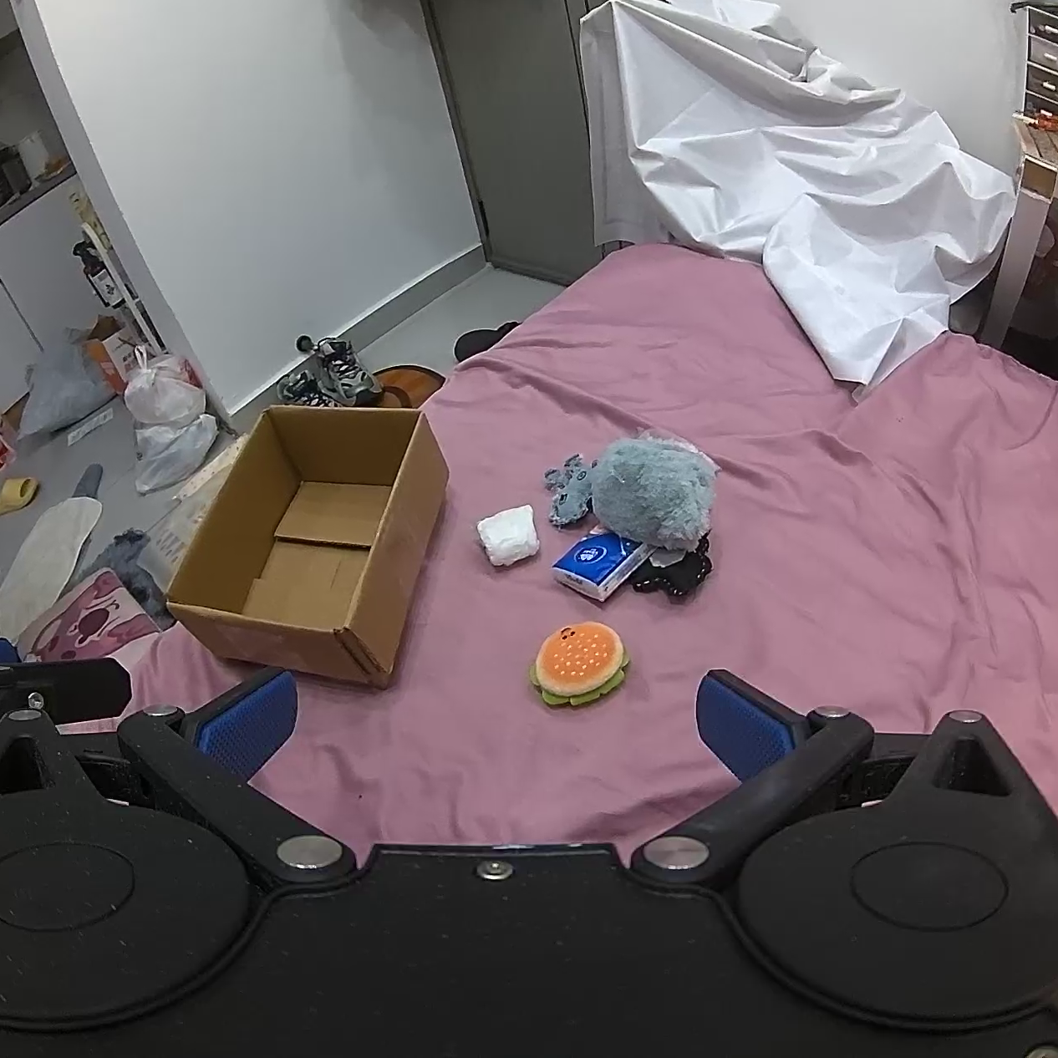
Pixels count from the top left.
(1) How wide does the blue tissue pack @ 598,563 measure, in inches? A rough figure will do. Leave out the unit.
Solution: 2
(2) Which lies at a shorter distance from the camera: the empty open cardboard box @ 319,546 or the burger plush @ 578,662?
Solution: burger plush
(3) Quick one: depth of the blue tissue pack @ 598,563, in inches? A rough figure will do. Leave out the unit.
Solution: 16
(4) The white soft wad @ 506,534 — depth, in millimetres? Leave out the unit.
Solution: 454
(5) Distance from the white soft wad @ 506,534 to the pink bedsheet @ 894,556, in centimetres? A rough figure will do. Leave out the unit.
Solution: 29
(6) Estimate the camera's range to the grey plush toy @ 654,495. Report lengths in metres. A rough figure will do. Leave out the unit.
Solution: 0.38
